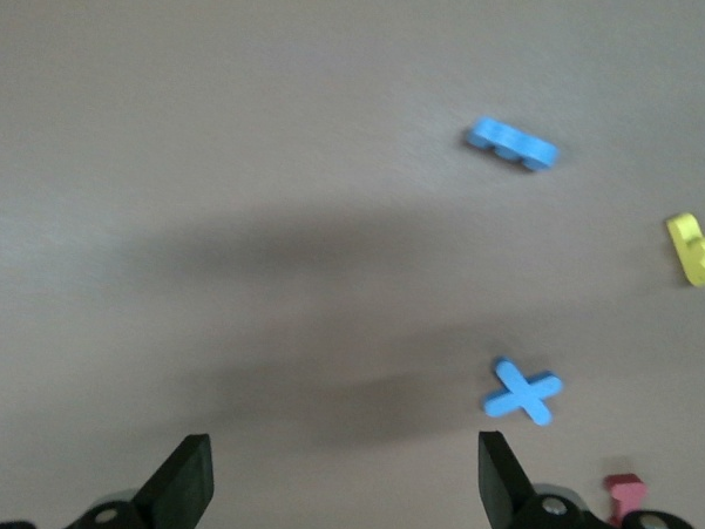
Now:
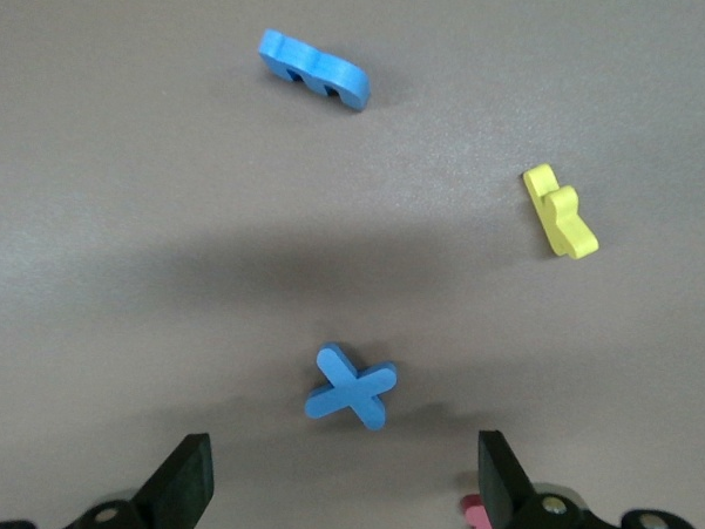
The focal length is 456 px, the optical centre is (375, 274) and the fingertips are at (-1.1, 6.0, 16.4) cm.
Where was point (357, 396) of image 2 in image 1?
[528, 398]
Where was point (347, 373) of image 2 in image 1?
[521, 381]
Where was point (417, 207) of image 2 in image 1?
[576, 245]
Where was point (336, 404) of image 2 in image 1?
[510, 404]
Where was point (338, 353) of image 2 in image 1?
[514, 365]
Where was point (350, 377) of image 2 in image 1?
[523, 384]
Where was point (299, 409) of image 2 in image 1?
[478, 408]
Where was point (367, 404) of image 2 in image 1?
[536, 404]
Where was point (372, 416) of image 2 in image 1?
[540, 414]
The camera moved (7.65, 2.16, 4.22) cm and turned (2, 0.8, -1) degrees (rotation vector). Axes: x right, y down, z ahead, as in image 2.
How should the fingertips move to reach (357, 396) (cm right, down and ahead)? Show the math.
Match in image 1: (528, 398)
Lens distortion: small
Corrected for the turn = (528, 398) rotated by (-2, -0.8, 1) degrees = (520, 417)
Parallax in x = 520 − 357 = 163 px
Pixels from centre = 520 − 375 = 145 px
Depth = (focal length × move right − pixels from centre × move ahead) / parallax = (456 × 7.65 − 145 × 4.22) / 163 = (3488.4 − 611.9) / 163 = 2876.5 / 163 = 17.6 cm
Right of the camera = (x − centre x) × depth / focal length = (357 − 375) × 17.6 / 456 = -0.7 cm
Down from the camera = (y − centre y) × depth / focal length = (396 − 274) × 17.6 / 456 = 4.7 cm
Offset = (right, down, depth) − fingertips = (-0.7, 4.7, 17.6) − (-1.1, 6.0, 16.4) = (0.4, -1.3, 1.2) cm
Between the fingers? maybe
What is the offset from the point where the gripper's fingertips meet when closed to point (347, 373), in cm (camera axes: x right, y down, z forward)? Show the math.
Match in image 1: (521, 381)
Lens distortion: small
Corrected for the turn = (521, 381) rotated by (-2, -0.8, 1) degrees = (513, 400)
Parallax in x = 513 − 347 = 166 px
Pixels from centre = 513 − 375 = 138 px
Depth = (focal length × move right − pixels from centre × move ahead) / parallax = (456 × 7.65 − 138 × 4.22) / 166 = (3488.4 − 582.36) / 166 = 2906.04 / 166 = 17.5 cm
Right of the camera = (x − centre x) × depth / focal length = (347 − 375) × 17.5 / 456 = -1.1 cm
Down from the camera = (y − centre y) × depth / focal length = (373 − 274) × 17.5 / 456 = 3.8 cm
Offset = (right, down, depth) − fingertips = (-1.1, 3.8, 17.5) − (-1.1, 6.0, 16.4) = (0.0, -2.2, 1.1) cm
Between the fingers? no
